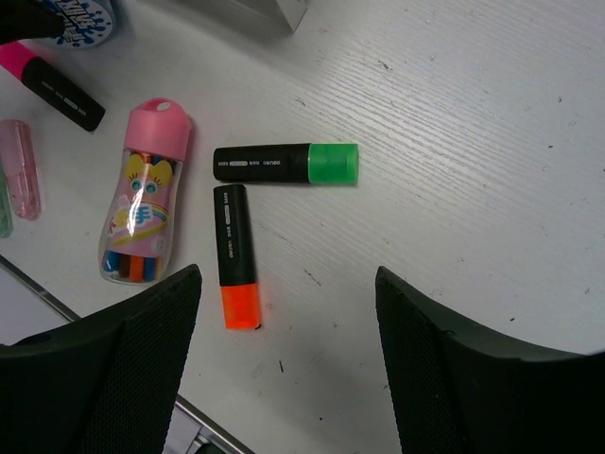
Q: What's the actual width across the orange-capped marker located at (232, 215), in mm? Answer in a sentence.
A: From the image, the width of the orange-capped marker located at (232, 215) is estimated at 25 millimeters.
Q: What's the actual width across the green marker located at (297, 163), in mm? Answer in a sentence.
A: From the image, the width of the green marker located at (297, 163) is estimated at 25 millimeters.
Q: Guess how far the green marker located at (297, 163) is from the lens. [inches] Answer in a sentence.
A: The green marker located at (297, 163) sits 9.9 inches from the camera.
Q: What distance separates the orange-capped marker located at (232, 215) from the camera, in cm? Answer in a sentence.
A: Looking through the camera, the orange-capped marker located at (232, 215) is about 26.7 centimeters away.
